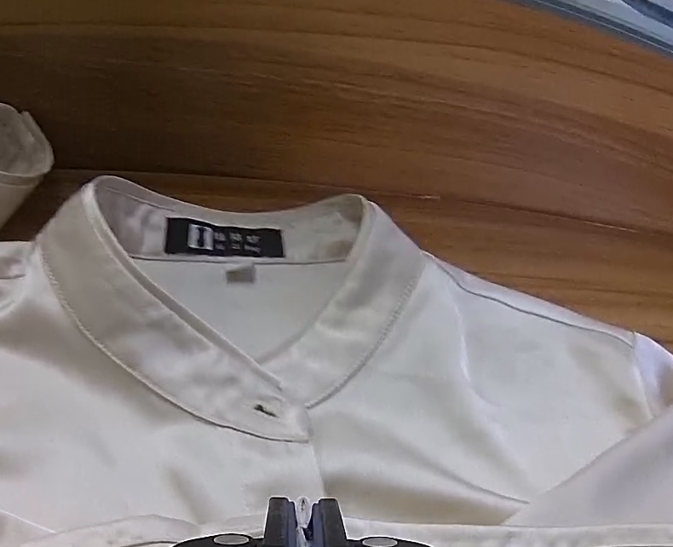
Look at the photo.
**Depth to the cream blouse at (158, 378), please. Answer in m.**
Roughly 0.233 m.

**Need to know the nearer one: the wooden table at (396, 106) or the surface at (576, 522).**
It looks like the surface at (576, 522) is nearer.

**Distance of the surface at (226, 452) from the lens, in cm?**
Estimated at 22.3 cm.

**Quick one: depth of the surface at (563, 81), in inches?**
About 13.1 in.

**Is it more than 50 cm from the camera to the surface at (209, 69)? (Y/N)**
N

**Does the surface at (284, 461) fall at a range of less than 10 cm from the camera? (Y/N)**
N

